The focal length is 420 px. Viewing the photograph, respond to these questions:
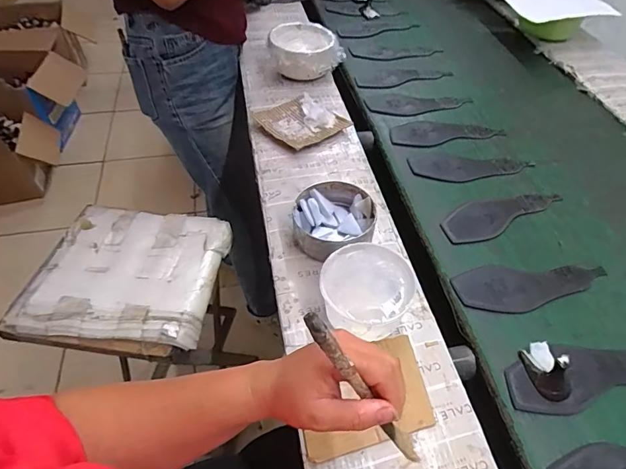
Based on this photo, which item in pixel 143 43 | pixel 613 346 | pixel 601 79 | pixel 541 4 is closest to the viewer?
pixel 613 346

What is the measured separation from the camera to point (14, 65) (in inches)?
80.97

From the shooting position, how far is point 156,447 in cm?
35.6

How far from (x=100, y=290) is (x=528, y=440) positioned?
70.2 cm

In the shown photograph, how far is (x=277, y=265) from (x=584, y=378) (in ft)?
1.390

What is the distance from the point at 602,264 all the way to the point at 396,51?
72.8 cm

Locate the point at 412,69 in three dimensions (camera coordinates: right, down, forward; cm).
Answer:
(24.5, -40.3, 100.9)

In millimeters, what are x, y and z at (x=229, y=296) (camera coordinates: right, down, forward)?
(-292, 221, 1539)

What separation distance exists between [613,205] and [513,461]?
495mm

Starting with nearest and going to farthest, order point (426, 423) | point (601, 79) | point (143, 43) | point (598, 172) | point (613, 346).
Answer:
point (426, 423), point (613, 346), point (598, 172), point (143, 43), point (601, 79)

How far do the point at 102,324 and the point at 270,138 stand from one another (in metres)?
0.425

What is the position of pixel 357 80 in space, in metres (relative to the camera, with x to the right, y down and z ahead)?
(0.103, -0.349, 0.953)

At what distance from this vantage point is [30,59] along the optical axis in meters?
2.048

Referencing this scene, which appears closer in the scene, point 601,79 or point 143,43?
point 143,43

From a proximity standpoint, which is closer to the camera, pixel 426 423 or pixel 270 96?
pixel 426 423

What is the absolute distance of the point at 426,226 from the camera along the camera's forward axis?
2.192 feet

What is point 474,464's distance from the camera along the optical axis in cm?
42.5

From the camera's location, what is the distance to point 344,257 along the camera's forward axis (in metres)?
0.544

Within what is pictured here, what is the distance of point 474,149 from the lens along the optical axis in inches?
31.16

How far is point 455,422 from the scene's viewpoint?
452mm

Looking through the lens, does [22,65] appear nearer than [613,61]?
No

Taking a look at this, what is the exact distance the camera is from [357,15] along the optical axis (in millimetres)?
1193

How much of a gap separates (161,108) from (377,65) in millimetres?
510
